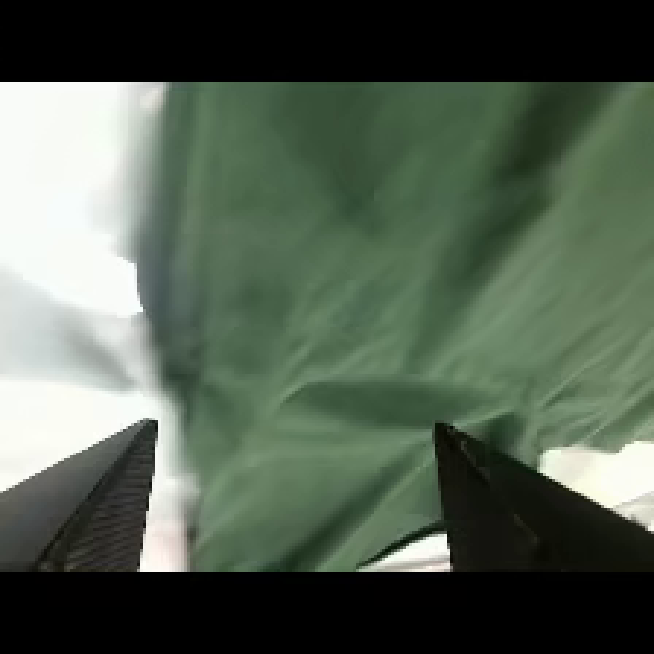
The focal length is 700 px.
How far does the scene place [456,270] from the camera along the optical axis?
0.209m

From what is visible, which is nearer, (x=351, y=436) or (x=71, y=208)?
(x=71, y=208)

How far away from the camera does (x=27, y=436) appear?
0.167 metres

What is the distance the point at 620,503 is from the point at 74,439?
54.0 cm

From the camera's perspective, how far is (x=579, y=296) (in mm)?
267

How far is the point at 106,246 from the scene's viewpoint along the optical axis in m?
0.138

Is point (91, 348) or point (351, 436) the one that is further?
point (351, 436)

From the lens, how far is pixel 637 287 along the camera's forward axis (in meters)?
0.290

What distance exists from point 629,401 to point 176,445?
0.302m

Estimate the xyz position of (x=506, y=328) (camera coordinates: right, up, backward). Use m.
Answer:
(0.073, 0.004, -0.255)

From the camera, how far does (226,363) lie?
0.185 metres

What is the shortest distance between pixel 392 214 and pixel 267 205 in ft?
0.127

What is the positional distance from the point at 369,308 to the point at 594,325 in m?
0.143

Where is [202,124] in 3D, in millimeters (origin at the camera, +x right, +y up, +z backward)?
(-19, 39, -128)

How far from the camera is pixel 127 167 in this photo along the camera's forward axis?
0.127 meters

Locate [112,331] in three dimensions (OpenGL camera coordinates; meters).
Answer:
(-0.043, 0.002, -0.155)

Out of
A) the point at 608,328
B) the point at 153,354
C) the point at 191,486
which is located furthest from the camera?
the point at 608,328

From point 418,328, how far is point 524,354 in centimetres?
7.7

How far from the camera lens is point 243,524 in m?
0.261

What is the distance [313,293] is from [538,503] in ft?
0.341

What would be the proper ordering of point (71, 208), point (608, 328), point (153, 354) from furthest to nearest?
point (608, 328) > point (153, 354) > point (71, 208)

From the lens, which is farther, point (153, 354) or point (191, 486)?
point (191, 486)

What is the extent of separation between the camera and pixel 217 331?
17.5 centimetres
